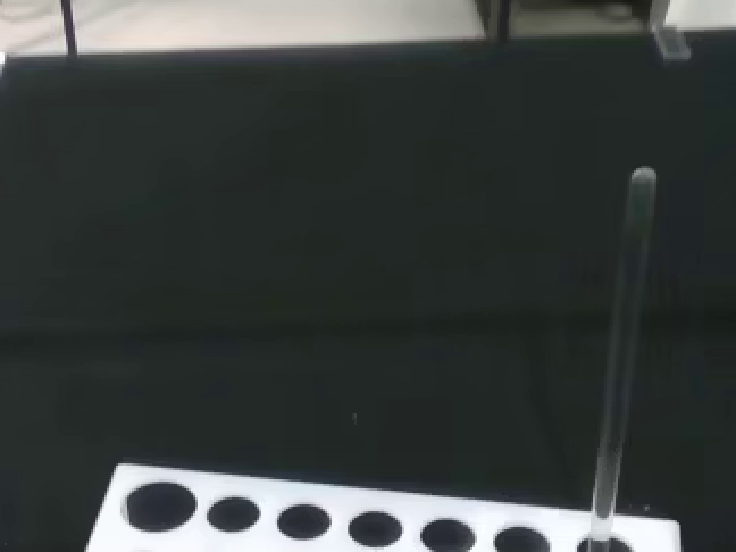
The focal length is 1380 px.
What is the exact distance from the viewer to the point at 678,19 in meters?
1.91

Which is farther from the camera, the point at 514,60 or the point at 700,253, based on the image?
the point at 514,60

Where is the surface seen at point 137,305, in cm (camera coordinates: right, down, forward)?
(-13.3, 1.7, 79.2)

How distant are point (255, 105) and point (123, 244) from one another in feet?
0.58

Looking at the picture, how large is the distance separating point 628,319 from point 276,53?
1.926 ft

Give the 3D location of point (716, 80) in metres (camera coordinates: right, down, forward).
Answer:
(0.241, -0.135, 0.998)

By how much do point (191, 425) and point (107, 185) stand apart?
0.24 m

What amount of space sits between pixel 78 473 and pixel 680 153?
456 mm

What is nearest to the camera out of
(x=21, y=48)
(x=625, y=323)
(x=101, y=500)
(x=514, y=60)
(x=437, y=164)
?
(x=625, y=323)

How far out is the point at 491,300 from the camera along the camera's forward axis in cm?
79.9

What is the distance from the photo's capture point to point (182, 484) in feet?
1.83

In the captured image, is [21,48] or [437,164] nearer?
[437,164]

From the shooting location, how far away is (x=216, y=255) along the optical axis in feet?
2.72

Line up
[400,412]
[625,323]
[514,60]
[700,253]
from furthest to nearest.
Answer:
[514,60], [700,253], [400,412], [625,323]

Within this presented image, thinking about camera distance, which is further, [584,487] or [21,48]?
[21,48]

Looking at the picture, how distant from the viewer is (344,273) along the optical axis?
2.681 feet

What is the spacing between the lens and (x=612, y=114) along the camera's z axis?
96.1 cm

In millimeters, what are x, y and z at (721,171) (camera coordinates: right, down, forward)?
(222, -65, 905)

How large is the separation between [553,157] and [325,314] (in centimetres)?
21.9

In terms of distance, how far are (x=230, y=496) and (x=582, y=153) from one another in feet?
1.48

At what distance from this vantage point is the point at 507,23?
2.32 m

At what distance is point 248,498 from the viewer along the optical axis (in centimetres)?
55.4

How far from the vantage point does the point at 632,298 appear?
1.608 ft
